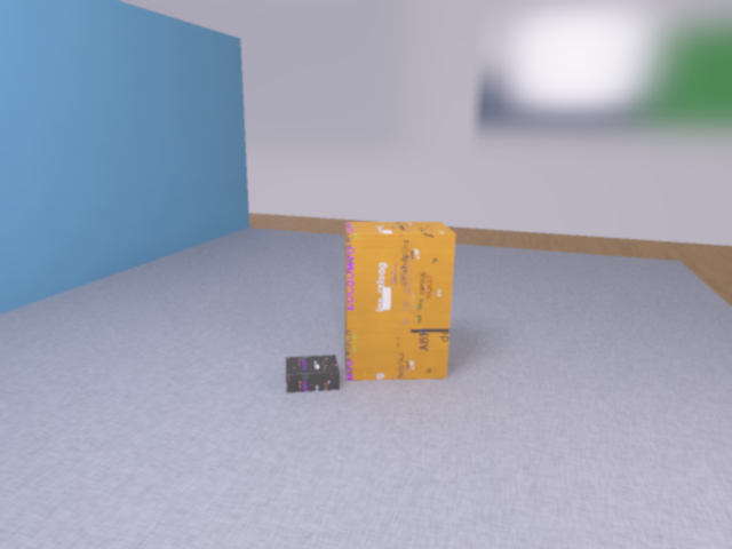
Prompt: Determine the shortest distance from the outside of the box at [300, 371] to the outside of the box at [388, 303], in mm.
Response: 11

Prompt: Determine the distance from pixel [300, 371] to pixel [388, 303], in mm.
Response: 132

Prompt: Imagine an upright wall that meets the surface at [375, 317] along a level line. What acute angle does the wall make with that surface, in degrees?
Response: 0

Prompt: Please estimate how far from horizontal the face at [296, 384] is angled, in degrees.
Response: 90

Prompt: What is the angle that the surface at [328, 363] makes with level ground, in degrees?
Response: 0

